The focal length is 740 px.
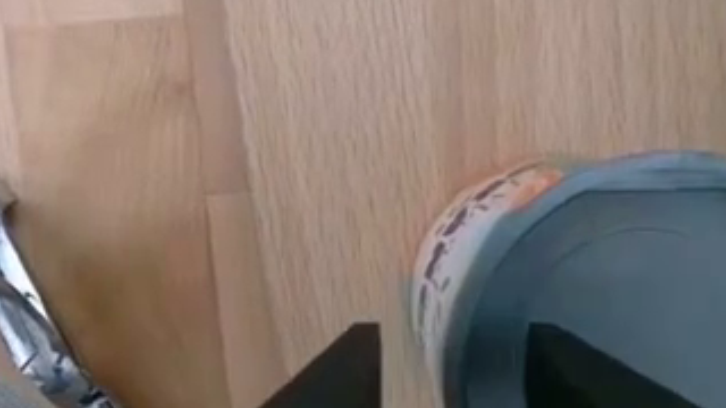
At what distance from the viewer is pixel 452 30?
0.154 metres

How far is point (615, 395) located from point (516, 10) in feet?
0.315

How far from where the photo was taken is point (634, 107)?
15.6 cm

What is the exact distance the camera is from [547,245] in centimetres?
11.3

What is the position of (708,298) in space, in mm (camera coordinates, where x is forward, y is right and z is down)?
(114, 55, 15)

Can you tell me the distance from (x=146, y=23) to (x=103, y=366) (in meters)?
0.091

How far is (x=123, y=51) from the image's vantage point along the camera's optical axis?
0.195m

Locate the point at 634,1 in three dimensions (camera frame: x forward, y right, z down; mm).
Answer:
(155, 57, -42)

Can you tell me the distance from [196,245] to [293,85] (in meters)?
0.064

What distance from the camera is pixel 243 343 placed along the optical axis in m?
0.197

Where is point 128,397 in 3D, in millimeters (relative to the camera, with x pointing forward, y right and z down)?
(196, -63, 52)

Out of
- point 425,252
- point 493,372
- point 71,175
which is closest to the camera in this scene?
point 493,372

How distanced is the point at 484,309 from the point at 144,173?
115 mm

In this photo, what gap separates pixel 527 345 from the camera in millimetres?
106

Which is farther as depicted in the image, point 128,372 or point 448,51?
point 128,372

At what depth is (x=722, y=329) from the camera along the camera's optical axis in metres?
0.114

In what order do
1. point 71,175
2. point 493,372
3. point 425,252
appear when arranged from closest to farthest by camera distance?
point 493,372 → point 425,252 → point 71,175

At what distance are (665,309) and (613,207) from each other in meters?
0.018

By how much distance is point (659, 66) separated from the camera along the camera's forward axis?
15.6 centimetres

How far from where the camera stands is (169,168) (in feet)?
0.642

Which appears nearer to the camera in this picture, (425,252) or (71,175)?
(425,252)

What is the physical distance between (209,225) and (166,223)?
0.011m

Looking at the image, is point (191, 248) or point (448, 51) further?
point (191, 248)
